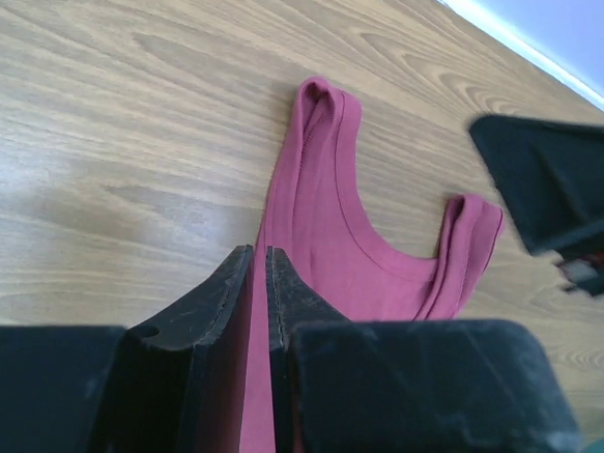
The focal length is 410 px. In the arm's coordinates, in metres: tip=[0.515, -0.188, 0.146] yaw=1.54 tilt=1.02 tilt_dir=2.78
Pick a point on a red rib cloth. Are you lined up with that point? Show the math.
Red rib cloth: pixel (315, 219)
Spot straight below the gripper: (176, 244)
Error right in the image: about 0.105 m
Error up in the image: about 0.016 m
Image right, in the arm's axes = (cos(yaw), sin(yaw)) = (cos(1.54), sin(1.54)) = (0.031, 1.000)
Image up, in the arm's axes = (-sin(yaw), cos(yaw)) = (-1.000, 0.031)
Move = error right * image right + error up * image up = 0.105 * (0.031, 1.000) + 0.016 * (-1.000, 0.031) = (-0.013, 0.105) m
Target = tip + move = (0.515, -0.188) + (-0.013, 0.105) = (0.502, -0.083) m
Length of the move = sqrt((-0.013)^2 + 0.105^2) = 0.106 m
Lined up (within 0.02 m)? 0.106 >= 0.02, so no
